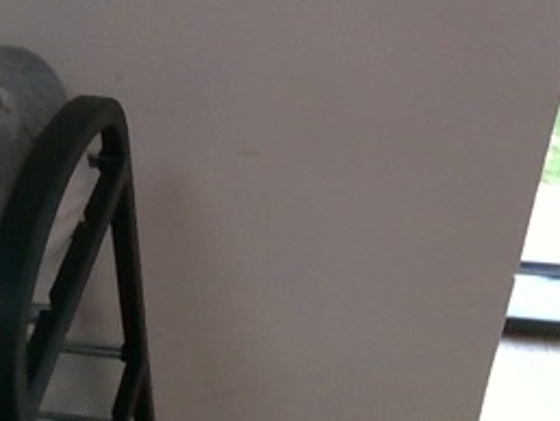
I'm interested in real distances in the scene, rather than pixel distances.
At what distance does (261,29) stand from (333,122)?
7.5cm

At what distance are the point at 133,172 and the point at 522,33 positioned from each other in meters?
0.249

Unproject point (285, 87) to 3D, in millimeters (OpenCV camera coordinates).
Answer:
(3, -73, 511)

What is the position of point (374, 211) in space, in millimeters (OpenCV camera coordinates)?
(60, 0, 566)

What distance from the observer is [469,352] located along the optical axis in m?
0.645

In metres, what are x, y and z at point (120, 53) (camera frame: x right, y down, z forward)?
(-0.094, -0.093, 0.498)

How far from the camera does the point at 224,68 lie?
50.4cm

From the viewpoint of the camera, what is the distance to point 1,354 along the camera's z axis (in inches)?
12.60

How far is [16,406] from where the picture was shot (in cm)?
32.9

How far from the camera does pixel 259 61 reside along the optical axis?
50.2 centimetres

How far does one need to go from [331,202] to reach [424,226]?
0.063 metres

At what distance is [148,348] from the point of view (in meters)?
0.640

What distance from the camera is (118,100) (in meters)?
0.517

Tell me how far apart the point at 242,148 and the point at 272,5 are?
9.8 centimetres

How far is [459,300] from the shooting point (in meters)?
0.611

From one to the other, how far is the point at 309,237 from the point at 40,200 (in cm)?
25.6

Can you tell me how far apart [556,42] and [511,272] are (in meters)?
0.171

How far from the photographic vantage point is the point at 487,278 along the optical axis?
59.9cm
